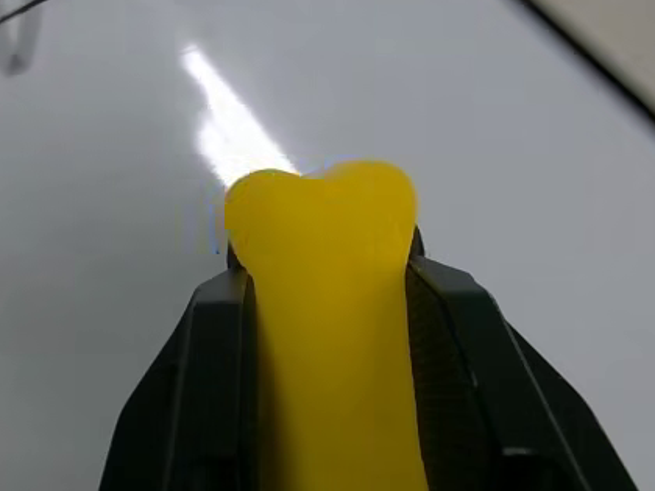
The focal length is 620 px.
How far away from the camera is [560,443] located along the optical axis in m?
0.065

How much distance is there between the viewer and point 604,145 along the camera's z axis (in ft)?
0.411

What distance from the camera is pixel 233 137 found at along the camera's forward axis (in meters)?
0.126

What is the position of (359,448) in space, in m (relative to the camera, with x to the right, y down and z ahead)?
(0.004, 0.027, 0.084)

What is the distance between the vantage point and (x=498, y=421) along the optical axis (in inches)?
2.57

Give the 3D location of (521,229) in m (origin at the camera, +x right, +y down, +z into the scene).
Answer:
(0.036, -0.003, 0.120)

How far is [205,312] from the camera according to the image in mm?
79

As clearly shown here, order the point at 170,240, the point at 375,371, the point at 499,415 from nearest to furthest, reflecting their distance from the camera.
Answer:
1. the point at 499,415
2. the point at 375,371
3. the point at 170,240

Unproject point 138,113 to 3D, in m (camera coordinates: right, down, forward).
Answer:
(-0.040, -0.028, 0.127)

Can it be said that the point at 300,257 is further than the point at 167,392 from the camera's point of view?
Yes

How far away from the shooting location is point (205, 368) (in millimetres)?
69

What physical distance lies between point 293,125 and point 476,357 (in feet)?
0.231

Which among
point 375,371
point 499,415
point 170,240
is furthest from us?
point 170,240

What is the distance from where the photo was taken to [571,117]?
12.7cm

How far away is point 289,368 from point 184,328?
0.018 metres

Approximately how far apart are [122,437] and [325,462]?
1.19 inches

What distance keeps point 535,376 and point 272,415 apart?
0.116 ft

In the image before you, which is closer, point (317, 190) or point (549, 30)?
point (317, 190)

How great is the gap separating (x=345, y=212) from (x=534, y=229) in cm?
4.1

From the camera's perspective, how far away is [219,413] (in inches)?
2.52

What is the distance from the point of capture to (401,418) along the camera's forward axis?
8.7 cm

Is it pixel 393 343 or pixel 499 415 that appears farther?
pixel 393 343
